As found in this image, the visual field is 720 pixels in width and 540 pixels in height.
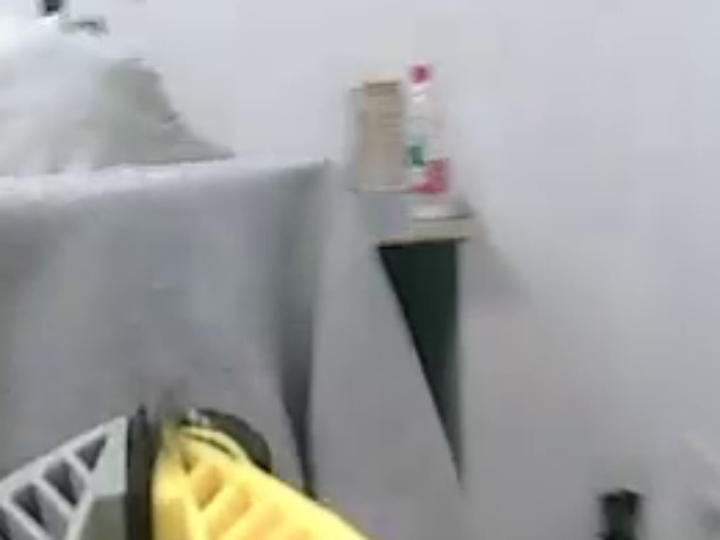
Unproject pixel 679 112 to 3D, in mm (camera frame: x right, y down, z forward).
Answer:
(481, -241, 1983)

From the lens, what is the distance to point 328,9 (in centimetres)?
223.7

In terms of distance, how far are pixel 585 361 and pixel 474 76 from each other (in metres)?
0.56

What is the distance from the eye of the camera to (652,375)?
7.525 feet

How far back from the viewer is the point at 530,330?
2.36 metres

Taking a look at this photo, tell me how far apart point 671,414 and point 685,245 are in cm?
33.3

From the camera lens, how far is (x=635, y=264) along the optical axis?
89.24 inches

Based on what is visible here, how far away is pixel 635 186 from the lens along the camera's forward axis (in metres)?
2.21

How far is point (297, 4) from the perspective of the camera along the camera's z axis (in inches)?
88.04

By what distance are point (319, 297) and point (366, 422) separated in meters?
0.09

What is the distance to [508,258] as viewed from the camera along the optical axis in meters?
2.33

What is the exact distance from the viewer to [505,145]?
7.468 feet

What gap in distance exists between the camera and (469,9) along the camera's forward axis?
87.50 inches

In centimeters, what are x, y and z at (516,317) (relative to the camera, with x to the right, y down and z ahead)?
(28.2, 8.5, 235.1)

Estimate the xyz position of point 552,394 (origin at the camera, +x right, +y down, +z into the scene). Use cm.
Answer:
(34.9, 22.7, 238.3)

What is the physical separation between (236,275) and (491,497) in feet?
5.70
